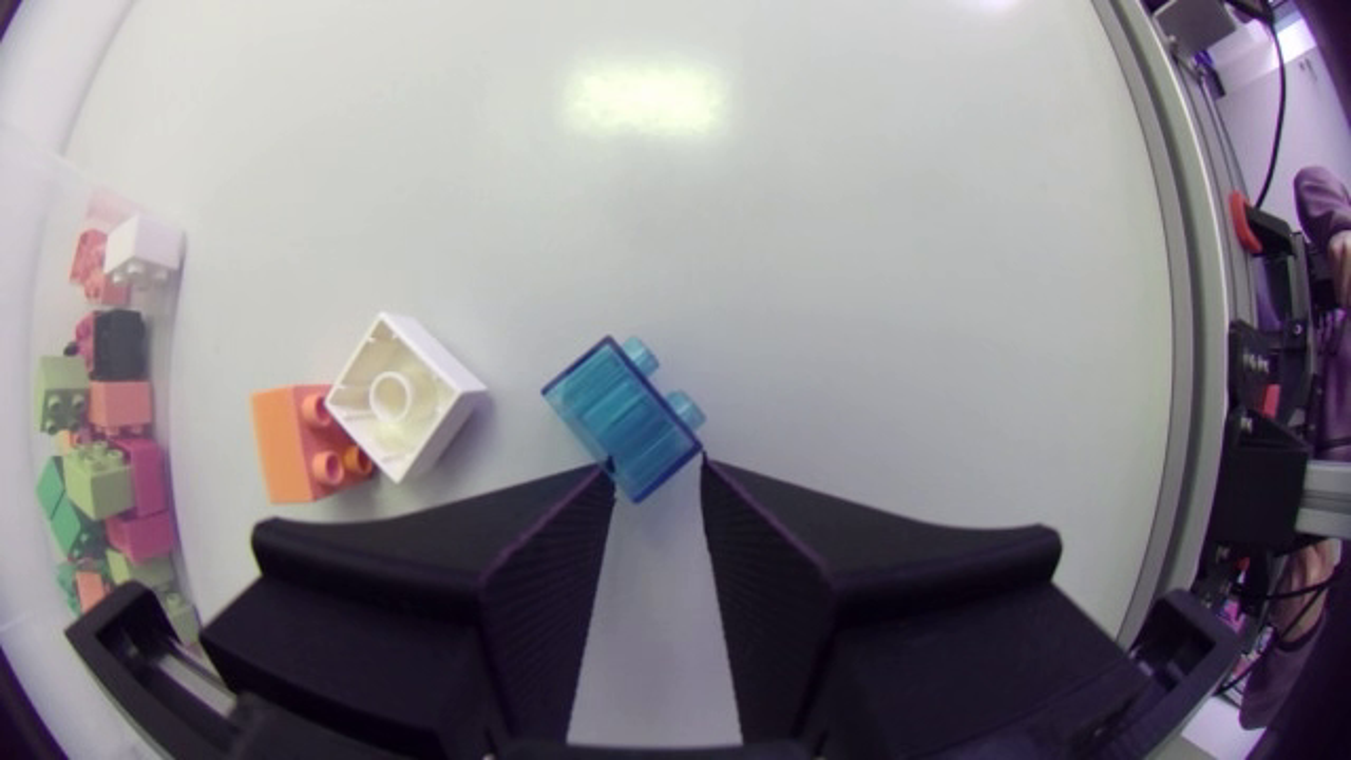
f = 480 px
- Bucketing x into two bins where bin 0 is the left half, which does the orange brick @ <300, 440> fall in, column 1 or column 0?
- column 0
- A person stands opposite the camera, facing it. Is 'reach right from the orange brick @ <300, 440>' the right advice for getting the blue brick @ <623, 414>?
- no
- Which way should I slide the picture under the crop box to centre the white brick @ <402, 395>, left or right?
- right
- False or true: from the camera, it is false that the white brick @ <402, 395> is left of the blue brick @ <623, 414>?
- false
